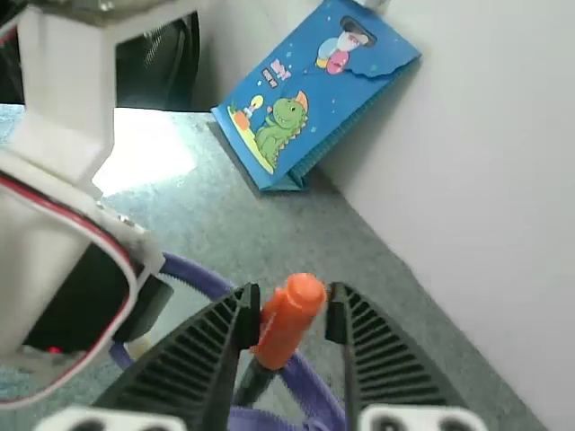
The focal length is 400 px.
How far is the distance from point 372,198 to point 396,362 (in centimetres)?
48.5

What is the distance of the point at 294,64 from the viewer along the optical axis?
1.821 feet

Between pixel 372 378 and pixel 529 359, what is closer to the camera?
pixel 372 378

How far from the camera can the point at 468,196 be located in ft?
1.498

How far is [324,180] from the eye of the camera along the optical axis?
61.7 cm

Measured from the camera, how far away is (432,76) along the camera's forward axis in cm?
47.0

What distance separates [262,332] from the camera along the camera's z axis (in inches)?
5.11

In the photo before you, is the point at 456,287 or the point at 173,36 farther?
the point at 173,36

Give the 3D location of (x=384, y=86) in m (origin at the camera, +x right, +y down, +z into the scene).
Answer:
(0.106, -0.156, 0.489)

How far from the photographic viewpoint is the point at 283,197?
1.792 feet

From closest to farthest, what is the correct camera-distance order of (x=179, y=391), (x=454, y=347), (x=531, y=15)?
(x=179, y=391) < (x=531, y=15) < (x=454, y=347)

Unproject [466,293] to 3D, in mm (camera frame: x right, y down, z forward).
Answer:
(198, 90, 472)

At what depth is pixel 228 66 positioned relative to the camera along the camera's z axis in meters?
0.775

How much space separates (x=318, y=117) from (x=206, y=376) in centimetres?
46.6

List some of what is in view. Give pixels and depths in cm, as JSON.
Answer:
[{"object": "blue dinosaur gift bag", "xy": [305, 90], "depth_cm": 53.7}, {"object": "wall", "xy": [467, 225], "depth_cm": 46.2}]

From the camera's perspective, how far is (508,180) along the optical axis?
1.384 ft

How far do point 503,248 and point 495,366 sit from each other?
134mm

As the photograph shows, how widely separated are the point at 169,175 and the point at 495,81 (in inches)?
14.98
